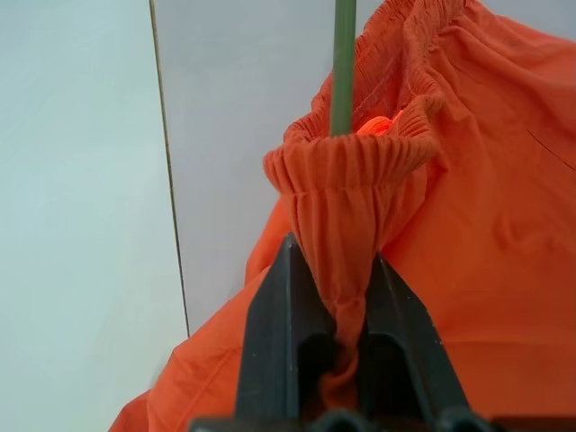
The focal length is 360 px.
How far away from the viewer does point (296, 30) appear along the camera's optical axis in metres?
0.319

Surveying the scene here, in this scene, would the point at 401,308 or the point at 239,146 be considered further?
the point at 239,146

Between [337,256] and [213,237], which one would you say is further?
[213,237]

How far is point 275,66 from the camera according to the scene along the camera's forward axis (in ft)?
1.046

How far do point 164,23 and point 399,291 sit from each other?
1.393ft

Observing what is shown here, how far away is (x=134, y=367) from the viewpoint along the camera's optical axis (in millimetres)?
305

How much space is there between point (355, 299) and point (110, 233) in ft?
1.120

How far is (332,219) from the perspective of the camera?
6.2cm

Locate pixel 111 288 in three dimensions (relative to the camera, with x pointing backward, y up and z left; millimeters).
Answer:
(-334, -69, 165)

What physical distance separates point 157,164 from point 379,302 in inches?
12.83

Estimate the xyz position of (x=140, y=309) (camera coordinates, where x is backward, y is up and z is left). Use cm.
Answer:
(-31.6, -8.3, 13.0)

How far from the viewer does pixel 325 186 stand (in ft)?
0.202

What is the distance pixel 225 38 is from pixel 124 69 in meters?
0.130

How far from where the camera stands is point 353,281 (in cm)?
6.5

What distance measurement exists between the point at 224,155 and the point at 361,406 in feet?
0.914

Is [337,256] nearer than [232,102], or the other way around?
[337,256]

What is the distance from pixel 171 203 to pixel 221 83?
0.408ft

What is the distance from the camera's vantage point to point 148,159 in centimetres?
35.3

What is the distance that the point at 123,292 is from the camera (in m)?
0.327

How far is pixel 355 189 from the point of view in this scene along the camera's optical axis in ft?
0.202

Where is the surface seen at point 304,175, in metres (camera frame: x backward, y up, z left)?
(-0.062, 0.007, -0.003)
